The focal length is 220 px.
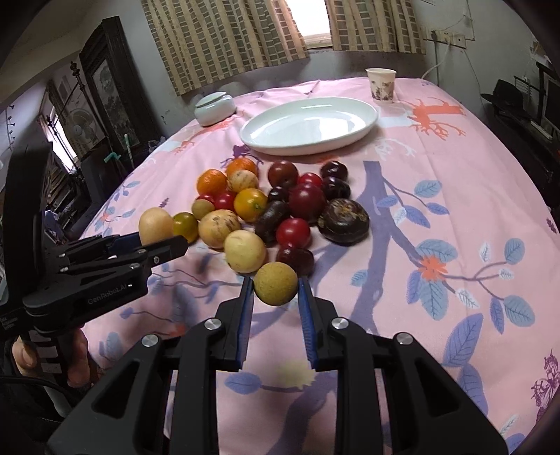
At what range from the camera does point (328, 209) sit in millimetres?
197

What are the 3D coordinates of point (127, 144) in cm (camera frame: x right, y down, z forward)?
(-126.8, -71.8, 140.4)

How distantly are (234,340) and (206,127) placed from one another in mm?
686

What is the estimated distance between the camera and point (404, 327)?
0.12m

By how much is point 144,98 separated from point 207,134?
1.38 m

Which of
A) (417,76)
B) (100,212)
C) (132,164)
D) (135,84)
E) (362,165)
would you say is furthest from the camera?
(132,164)

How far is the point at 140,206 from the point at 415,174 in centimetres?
47.4

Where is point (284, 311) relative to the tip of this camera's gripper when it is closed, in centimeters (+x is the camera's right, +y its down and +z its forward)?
(0.5, 3.0, 3.5)

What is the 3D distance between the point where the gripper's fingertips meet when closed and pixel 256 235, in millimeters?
75

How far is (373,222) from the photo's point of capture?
7.89 inches

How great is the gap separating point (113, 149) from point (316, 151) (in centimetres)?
210.5

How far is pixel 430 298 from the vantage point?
0.427 ft

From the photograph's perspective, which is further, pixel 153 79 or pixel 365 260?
pixel 153 79

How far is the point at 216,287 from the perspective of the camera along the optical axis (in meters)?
0.19

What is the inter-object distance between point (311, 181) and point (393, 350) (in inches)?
7.94

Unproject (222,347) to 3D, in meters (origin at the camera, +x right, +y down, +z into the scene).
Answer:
(-0.020, 0.043, 0.067)

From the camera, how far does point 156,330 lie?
0.550ft

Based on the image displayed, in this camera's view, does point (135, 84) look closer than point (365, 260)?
No

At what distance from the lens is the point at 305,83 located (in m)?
0.64

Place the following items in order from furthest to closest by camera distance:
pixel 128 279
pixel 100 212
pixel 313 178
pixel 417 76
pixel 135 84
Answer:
pixel 135 84
pixel 417 76
pixel 100 212
pixel 313 178
pixel 128 279

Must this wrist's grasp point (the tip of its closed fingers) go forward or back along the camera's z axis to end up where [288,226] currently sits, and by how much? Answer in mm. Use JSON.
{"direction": "forward", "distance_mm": 62}

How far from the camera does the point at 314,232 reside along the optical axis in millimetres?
213

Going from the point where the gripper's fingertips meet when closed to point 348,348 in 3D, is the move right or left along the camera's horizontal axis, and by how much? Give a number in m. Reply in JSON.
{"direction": "right", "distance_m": 0.023}

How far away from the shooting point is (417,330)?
0.12m

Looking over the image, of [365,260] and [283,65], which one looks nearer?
[365,260]

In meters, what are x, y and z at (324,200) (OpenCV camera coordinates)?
(0.046, -0.027, 0.207)

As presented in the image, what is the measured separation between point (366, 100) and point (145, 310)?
23.44 inches
